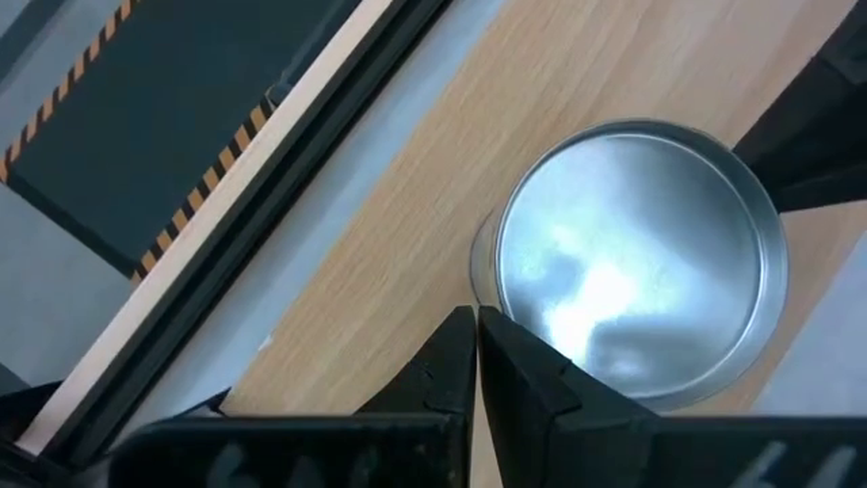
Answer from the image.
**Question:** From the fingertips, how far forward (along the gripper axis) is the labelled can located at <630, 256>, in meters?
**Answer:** 0.009 meters in the pointing direction.

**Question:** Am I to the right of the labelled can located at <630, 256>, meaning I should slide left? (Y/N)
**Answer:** N.

